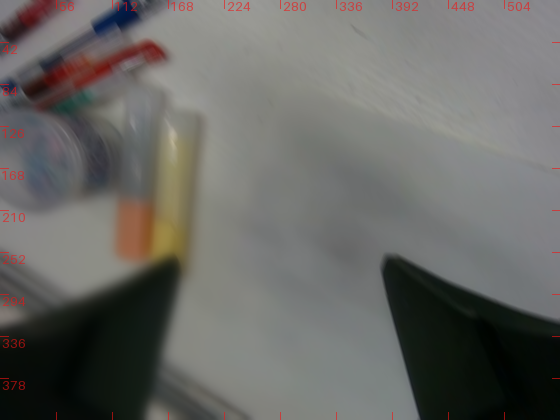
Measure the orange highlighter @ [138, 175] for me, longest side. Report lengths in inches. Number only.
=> 4.6
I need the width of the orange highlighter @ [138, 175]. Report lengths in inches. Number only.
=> 0.9
